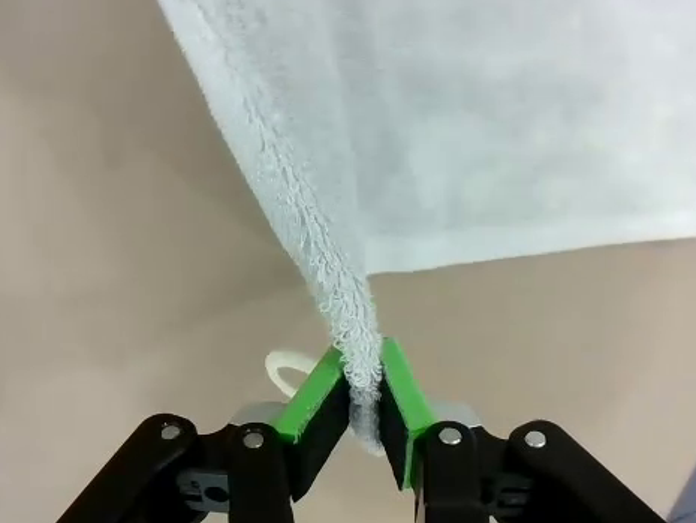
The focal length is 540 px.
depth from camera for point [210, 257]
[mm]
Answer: Point [210, 257] has a depth from the camera of 237 millimetres.
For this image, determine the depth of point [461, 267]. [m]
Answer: The distance from the camera to point [461, 267] is 0.261 metres.
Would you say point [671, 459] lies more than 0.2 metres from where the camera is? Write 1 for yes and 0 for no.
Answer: 1
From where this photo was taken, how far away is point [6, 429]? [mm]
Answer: The distance from the camera to point [6, 429] is 262 millimetres.
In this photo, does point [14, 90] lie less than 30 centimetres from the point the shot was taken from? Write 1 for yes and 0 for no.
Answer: 1
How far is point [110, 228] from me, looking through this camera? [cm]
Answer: Relative to the camera, point [110, 228] sits at a depth of 22.4 centimetres.
